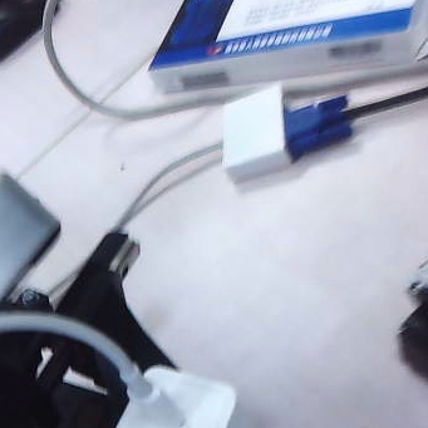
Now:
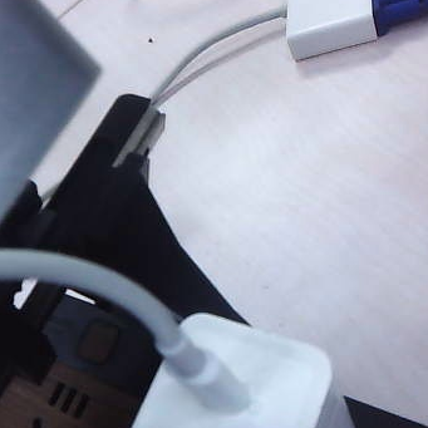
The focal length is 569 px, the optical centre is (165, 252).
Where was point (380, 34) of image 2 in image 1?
[293, 161]
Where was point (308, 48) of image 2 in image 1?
[240, 173]
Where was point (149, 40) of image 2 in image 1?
[121, 168]
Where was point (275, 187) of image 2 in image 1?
[221, 284]
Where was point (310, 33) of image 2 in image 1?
[241, 162]
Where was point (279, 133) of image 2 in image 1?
[223, 241]
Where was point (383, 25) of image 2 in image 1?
[294, 155]
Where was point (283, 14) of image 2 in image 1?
[220, 147]
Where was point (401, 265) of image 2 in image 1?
[315, 341]
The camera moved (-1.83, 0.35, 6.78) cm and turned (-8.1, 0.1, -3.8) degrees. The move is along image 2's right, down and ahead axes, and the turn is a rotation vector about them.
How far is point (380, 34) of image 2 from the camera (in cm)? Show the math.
In image 1: (293, 161)
Lens distortion: small
With the camera's turn undone = (293, 161) rotated by (8.1, -0.1, 3.8) degrees = (305, 85)
Shift in x = 305 − 380 = -75 px
Pixels from centre = 305 − 165 = 140 px
Depth = (focal length × move right − pixels from centre × move ahead) ÷ shift = (569 × (-1.83) − 140 × 6.78) ÷ (-75) = (-1041.27 − 949.2) ÷ (-75) = -1990.47 ÷ (-75) = 26.5 cm
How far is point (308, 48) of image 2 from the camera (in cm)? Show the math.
In image 1: (240, 173)
Lens distortion: small
With the camera's turn undone = (240, 173) rotated by (8.1, -0.1, 3.8) degrees = (249, 94)
Shift in x = 249 − 308 = -59 px
Pixels from centre = 249 − 165 = 84 px
Depth = (focal length × move right − pixels from centre × move ahead) ÷ shift = (569 × (-1.83) − 84 × 6.78) ÷ (-59) = (-1041.27 − 569.52) ÷ (-59) = -1610.79 ÷ (-59) = 27.3 cm
